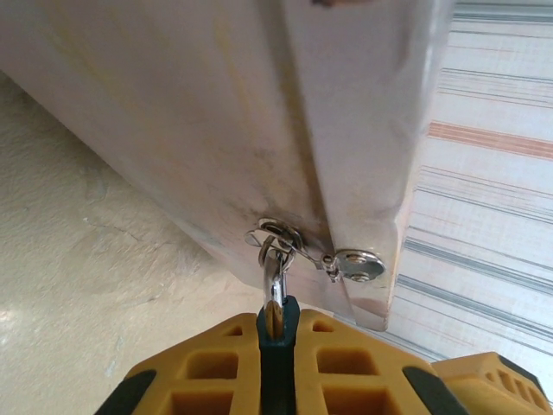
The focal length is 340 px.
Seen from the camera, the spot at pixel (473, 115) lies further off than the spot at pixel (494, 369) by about 47.0cm.
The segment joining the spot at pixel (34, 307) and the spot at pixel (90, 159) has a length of 5.4cm.
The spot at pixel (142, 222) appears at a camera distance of 14.5cm.
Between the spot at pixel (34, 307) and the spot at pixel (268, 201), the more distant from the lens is the spot at pixel (34, 307).
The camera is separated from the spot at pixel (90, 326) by 13.7cm.
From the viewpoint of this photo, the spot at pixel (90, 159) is 11.5cm away.
